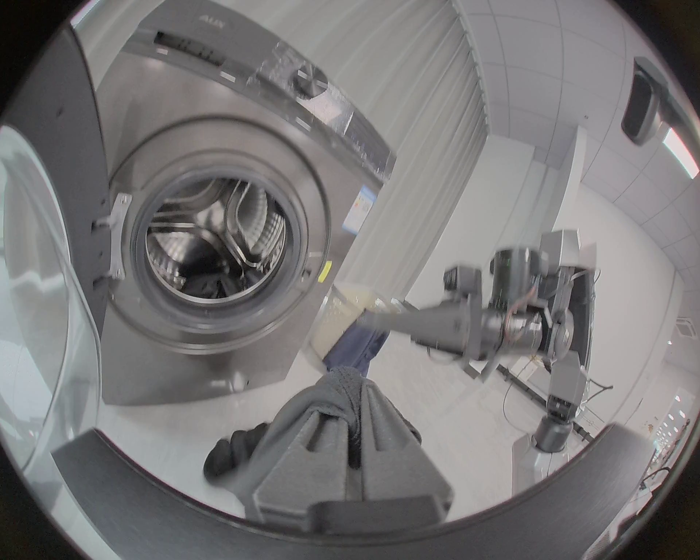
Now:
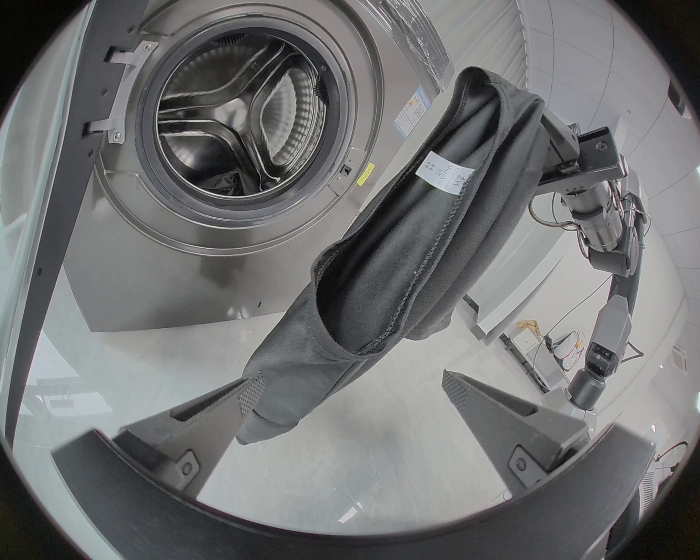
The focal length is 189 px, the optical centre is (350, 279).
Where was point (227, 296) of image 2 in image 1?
[220, 377]
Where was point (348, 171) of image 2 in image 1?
[309, 272]
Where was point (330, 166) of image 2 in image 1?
[293, 272]
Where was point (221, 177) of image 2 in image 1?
[206, 280]
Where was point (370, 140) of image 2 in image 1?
[324, 245]
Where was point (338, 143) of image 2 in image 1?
[296, 255]
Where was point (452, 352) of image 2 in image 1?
[443, 398]
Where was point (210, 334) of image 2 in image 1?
[207, 408]
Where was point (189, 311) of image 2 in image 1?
[188, 391]
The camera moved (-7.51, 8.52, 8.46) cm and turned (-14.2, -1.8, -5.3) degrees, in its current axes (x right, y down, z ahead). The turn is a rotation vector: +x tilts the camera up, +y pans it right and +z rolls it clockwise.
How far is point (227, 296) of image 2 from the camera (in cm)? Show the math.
Same point in image 1: (220, 377)
Lens distortion: too large to triangulate
Depth ≈ 39.0 cm
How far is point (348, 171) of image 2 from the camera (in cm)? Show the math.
Same point in image 1: (309, 272)
Lens distortion: too large to triangulate
Depth ≈ 35.6 cm
